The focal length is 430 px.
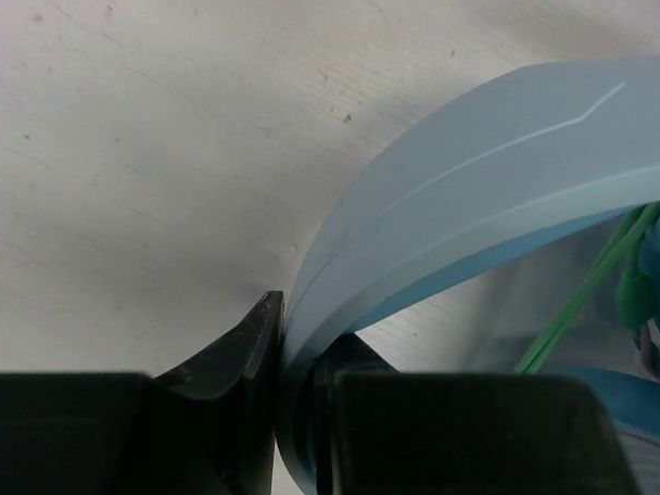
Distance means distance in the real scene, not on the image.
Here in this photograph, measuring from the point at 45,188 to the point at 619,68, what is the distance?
186mm

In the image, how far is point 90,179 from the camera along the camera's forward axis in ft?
0.536

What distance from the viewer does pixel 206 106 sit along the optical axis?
0.160 meters

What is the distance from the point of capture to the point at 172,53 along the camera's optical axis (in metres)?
0.154

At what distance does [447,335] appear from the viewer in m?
0.198

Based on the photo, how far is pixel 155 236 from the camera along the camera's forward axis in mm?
172

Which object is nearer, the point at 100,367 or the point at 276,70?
the point at 276,70

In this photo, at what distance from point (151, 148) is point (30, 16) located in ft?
0.191

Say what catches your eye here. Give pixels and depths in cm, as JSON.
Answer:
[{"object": "wide headband", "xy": [476, 175], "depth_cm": 7.8}]

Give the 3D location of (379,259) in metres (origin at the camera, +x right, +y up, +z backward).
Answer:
(0.009, -0.002, -0.081)

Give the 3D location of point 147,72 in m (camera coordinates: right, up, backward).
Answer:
(-0.067, 0.065, -0.155)

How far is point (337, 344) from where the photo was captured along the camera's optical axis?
95 mm

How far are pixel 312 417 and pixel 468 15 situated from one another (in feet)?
0.494

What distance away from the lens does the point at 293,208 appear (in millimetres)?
174

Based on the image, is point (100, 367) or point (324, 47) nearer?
point (324, 47)

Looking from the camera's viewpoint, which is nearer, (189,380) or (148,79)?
(189,380)

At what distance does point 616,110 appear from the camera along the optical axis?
7.7 cm

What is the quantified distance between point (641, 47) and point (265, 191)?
6.18 inches
